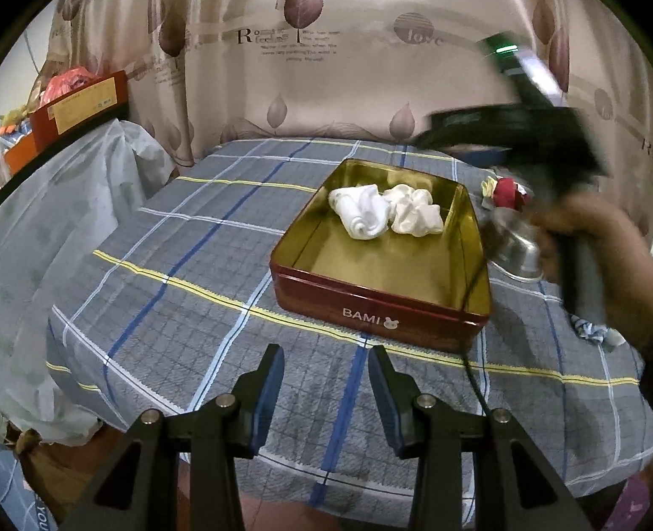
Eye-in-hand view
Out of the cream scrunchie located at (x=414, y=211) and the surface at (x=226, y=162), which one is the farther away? It would be the surface at (x=226, y=162).
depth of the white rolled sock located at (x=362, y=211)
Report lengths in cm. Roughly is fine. It's roughly 27 cm from the lens.
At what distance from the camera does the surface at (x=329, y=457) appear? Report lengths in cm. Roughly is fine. 13 cm or so.
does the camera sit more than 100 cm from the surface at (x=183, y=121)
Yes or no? No
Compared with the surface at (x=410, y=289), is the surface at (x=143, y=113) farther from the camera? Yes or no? Yes
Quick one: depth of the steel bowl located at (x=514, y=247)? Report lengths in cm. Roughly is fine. Its depth is about 25 cm.
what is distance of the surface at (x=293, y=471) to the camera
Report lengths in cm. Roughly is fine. 12 cm, roughly.
